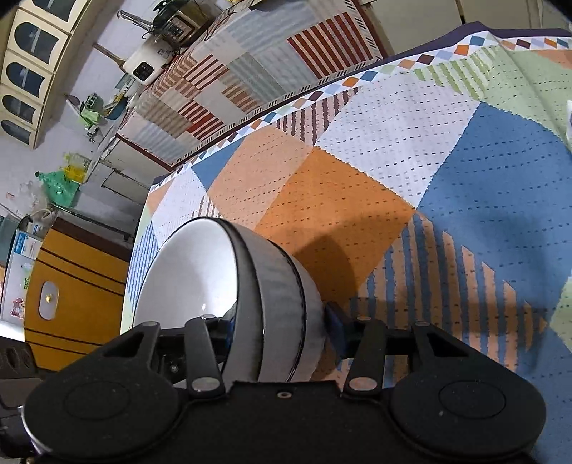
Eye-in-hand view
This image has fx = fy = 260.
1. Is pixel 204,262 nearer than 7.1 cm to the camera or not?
No.
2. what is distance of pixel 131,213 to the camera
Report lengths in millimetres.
2121 mm.
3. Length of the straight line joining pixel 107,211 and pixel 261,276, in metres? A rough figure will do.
2.49 m.
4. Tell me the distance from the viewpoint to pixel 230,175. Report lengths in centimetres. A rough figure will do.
32 cm.
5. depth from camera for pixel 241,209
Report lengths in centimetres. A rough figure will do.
28 cm.
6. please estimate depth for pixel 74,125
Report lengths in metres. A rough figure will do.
1.51 m.
